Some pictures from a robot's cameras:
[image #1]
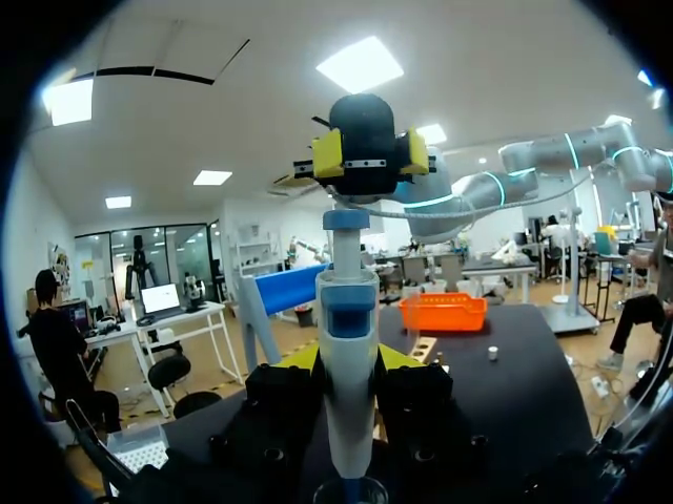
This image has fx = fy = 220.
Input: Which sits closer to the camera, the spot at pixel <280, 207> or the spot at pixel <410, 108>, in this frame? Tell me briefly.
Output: The spot at pixel <410, 108>, by the look of it.
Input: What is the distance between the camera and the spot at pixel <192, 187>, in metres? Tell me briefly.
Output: I'd say 3.30 meters.
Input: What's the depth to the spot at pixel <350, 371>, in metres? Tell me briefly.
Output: The depth is 0.09 meters.
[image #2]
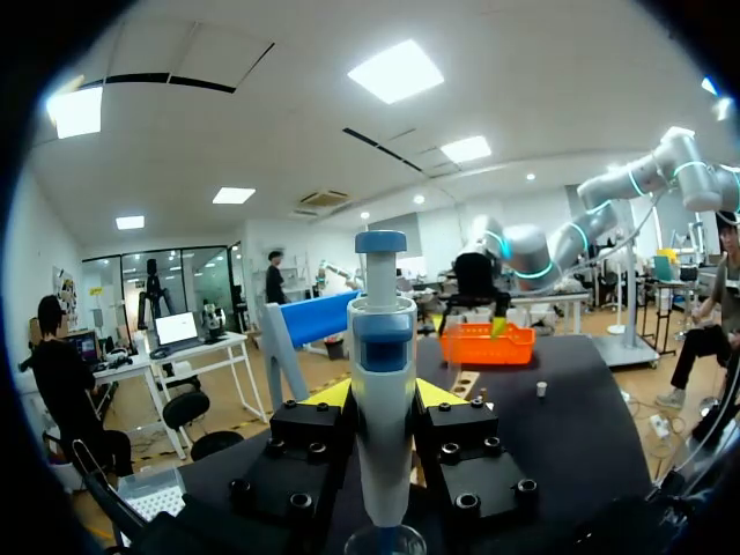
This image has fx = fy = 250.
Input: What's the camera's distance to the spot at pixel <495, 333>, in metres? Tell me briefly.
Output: Somewhere near 0.35 meters.
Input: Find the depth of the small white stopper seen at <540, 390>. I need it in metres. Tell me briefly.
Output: Its depth is about 0.41 meters.
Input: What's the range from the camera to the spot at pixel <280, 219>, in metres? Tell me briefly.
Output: The camera is 4.88 meters from the spot at pixel <280, 219>.
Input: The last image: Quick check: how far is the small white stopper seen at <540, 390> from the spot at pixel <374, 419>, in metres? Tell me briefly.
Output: They're about 0.50 meters apart.
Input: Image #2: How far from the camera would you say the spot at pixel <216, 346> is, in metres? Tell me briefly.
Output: It's 1.41 meters away.
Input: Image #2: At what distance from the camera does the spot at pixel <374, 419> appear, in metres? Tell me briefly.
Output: The spot at pixel <374, 419> sits about 0.09 meters away.
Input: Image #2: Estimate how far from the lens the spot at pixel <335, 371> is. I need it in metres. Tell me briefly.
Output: Maybe 2.76 meters.
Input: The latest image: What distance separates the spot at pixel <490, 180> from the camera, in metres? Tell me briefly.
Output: Close to 3.91 meters.
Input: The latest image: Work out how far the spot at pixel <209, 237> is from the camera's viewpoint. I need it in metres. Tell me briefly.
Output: 4.64 meters or so.
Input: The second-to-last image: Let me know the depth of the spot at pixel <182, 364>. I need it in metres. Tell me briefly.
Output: I'd estimate 0.93 meters.
